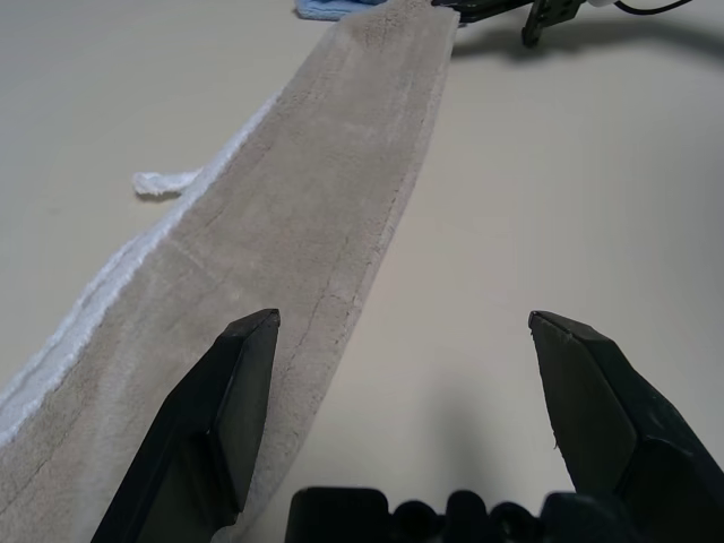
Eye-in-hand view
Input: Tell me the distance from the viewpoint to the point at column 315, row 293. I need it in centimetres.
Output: 21.4 cm
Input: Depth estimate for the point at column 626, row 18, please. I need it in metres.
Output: 0.392 m
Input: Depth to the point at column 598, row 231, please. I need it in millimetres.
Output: 237 mm
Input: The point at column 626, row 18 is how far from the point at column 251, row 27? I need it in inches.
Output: 13.4 in
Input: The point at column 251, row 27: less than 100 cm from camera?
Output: yes
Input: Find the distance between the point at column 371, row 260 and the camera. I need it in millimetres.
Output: 229 mm
